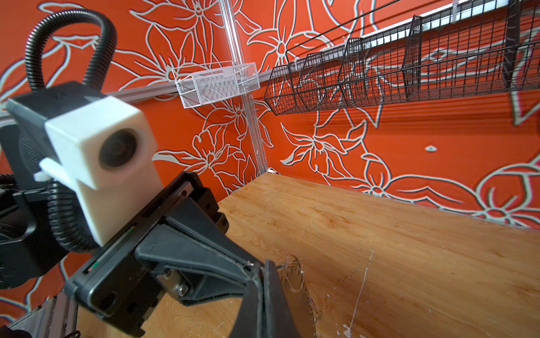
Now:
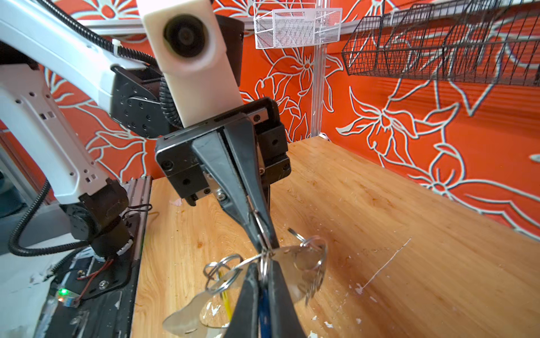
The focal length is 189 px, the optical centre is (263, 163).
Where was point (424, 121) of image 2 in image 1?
[347, 138]
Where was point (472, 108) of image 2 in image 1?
[376, 122]
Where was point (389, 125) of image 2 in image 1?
[323, 148]
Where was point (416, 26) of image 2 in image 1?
[315, 68]
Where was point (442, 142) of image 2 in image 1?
[366, 152]
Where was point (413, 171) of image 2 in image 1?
[353, 182]
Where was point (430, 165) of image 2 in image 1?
[364, 173]
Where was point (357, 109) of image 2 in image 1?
[292, 140]
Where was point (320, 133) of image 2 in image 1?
[268, 169]
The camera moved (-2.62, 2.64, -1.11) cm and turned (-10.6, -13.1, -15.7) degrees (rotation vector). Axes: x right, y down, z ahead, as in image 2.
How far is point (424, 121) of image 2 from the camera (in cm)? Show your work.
Match in image 1: (347, 138)
Lens distortion: small
With the camera's turn undone = (347, 138) rotated by (10.6, 13.1, 15.7) degrees = (419, 130)
Disparity in y = 130 - 121 = 9 px, too small to triangulate
Estimated depth ≈ 51.8 cm
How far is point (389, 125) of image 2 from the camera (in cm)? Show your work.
Match in image 1: (323, 148)
Lens distortion: small
With the camera's turn undone = (323, 148) rotated by (10.6, 13.1, 15.7) degrees = (385, 134)
Disparity in y = 134 - 125 = 9 px, too small to triangulate
Estimated depth ≈ 60.7 cm
